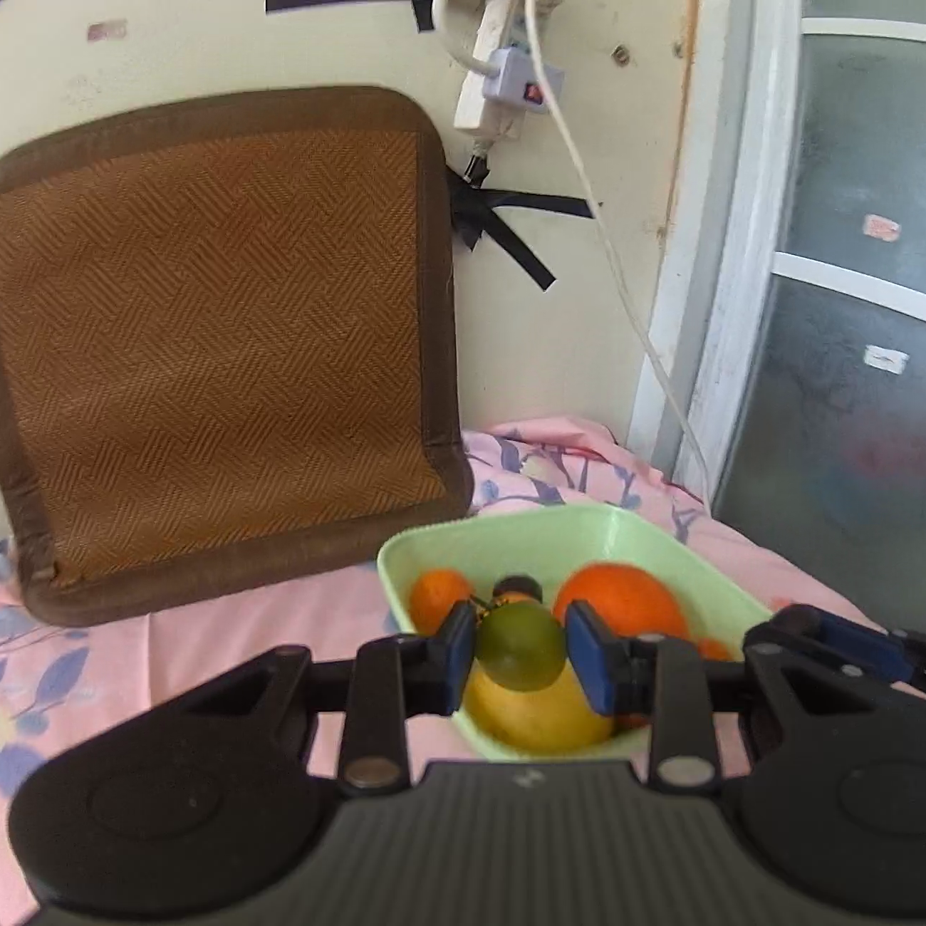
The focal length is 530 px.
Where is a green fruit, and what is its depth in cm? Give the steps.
Location: (521, 645)
Edges: (521, 600), (521, 691)
Span in the image = 691 - 600 = 91 px
Real span ≈ 2.7 cm
Depth = focal length · real span / span in the image = 530 · 2.7 / 91 = 15.7 cm
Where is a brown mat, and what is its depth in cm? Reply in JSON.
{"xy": [210, 342], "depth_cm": 29.9}
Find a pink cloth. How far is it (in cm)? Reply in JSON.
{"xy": [246, 627], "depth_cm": 26.6}
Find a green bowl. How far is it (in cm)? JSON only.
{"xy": [609, 531], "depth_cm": 33.8}
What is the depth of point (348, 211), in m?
0.315
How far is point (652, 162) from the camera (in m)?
0.465
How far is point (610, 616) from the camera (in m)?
0.232
